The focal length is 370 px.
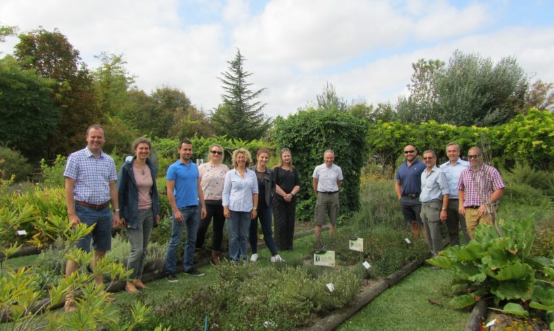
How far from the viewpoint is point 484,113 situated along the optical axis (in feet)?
68.7

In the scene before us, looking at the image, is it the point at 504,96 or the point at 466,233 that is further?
the point at 504,96

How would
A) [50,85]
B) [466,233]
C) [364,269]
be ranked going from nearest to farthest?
1. [364,269]
2. [466,233]
3. [50,85]

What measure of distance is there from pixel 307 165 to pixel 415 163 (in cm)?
317

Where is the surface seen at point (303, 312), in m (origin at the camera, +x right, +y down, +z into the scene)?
(0.24, 1.37, 3.45)

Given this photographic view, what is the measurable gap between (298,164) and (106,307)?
7.47 metres

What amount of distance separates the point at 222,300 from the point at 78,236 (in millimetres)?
2193

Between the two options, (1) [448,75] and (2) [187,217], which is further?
(1) [448,75]

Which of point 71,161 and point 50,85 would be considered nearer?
point 71,161

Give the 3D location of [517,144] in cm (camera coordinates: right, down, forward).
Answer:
(735, -65, 1135)

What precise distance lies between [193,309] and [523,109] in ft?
75.7

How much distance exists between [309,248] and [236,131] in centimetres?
2708

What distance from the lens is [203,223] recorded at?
18.5 ft

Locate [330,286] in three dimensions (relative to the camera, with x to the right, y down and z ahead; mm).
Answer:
(541, 1222, 3736)

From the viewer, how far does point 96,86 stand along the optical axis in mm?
29609

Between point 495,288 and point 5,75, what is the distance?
19984 mm

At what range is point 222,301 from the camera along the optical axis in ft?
12.2

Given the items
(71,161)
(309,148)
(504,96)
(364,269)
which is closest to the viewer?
(71,161)

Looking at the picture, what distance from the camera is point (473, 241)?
423 cm

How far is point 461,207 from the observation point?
17.6 ft

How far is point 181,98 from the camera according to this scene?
38.4m

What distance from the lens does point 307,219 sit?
901 cm

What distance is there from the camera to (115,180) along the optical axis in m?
4.19
